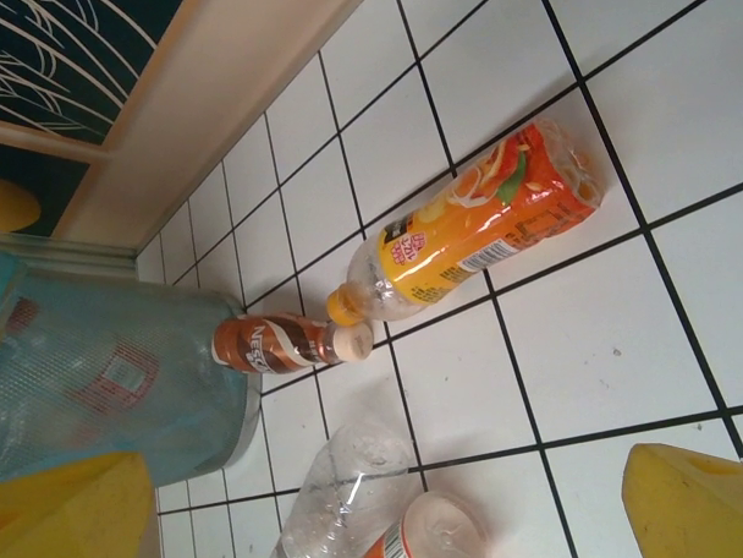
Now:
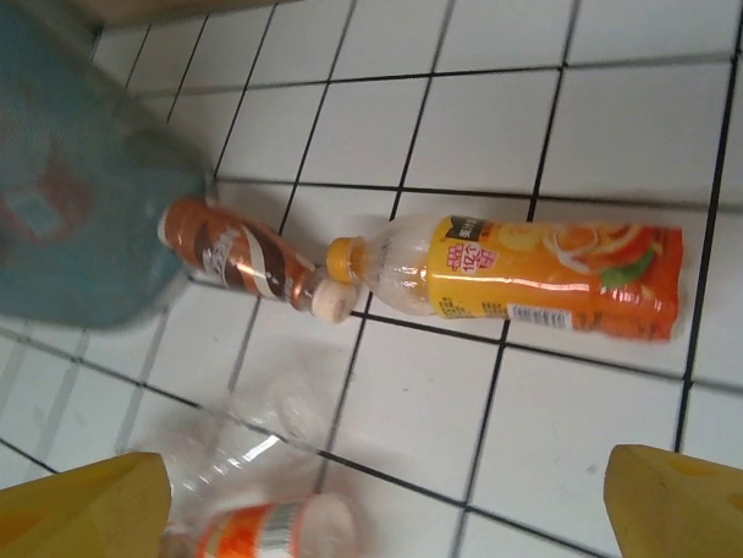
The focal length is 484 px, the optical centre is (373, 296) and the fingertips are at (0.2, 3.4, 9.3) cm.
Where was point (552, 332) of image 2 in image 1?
[517, 260]
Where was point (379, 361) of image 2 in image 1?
[417, 368]
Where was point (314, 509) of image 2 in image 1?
[414, 513]
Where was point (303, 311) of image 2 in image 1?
[339, 363]
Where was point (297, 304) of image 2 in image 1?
[327, 359]
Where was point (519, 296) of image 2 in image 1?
[460, 252]
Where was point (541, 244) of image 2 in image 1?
[447, 203]
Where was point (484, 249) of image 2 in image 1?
[413, 234]
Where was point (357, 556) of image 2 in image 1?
[482, 539]
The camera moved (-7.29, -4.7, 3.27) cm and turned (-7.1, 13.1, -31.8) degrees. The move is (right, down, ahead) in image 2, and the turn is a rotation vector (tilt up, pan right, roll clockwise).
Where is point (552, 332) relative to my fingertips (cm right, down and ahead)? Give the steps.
Same point in image 1: (517, 260)
Lens distortion: small
Corrected for the turn = (517, 260) rotated by (7.1, -13.1, 31.8) degrees = (422, 254)
Shift in x = 422 − 552 = -130 px
Pixels from centre = 422 − 373 = 49 px
Depth = (focal length × move right − pixels from centre × move ahead) / shift = (484 × (-7.29) − 49 × 3.27) / (-130) = (-3528.36 − 160.23) / (-130) = -3688.59 / (-130) = 28.4 cm
Right of the camera = (x − centre x) × depth / focal length = (552 − 373) × 28.4 / 484 = 10.5 cm
Down from the camera = (y − centre y) × depth / focal length = (332 − 296) × 28.4 / 484 = 2.1 cm
Offset = (right, down, depth) − fingertips = (10.5, 2.1, 28.4) − (0.2, 3.4, 9.3) = (10.3, -1.3, 19.1) cm
Between the fingers? no
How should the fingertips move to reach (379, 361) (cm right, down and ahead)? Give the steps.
Same point in image 1: (417, 368)
Lens distortion: small
Corrected for the turn = (417, 368) rotated by (7.1, -13.1, 31.8) degrees = (283, 293)
Shift in x = 283 − 379 = -96 px
Pixels from centre = 283 − 373 = -90 px
Depth = (focal length × move right − pixels from centre × move ahead) / shift = (484 × (-7.29) − (-90) × 3.27) / (-96) = (-3528.36 − (-294.3)) / (-96) = -3234.06 / (-96) = 33.7 cm
Right of the camera = (x − centre x) × depth / focal length = (379 − 373) × 33.7 / 484 = 0.4 cm
Down from the camera = (y − centre y) × depth / focal length = (361 − 296) × 33.7 / 484 = 4.5 cm
Offset = (right, down, depth) − fingertips = (0.4, 4.5, 33.7) − (0.2, 3.4, 9.3) = (0.2, 1.1, 24.4) cm
Between the fingers? no
